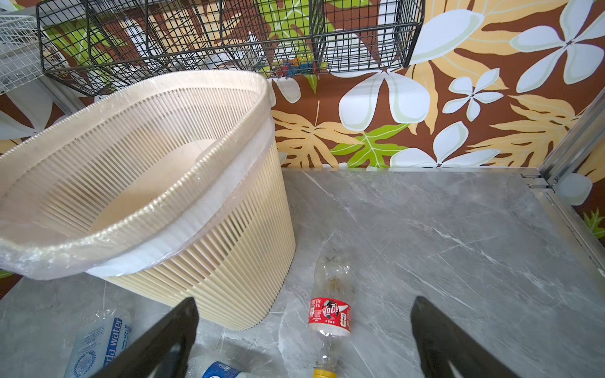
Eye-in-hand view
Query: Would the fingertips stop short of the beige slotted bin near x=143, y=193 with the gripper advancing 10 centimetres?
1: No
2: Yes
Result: 2
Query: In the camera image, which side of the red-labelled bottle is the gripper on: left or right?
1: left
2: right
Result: 1
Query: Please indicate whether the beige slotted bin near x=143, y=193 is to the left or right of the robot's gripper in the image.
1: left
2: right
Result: 1
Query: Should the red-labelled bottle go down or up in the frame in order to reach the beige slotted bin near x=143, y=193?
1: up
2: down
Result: 1
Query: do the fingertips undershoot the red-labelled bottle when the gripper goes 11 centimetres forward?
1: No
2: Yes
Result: 2
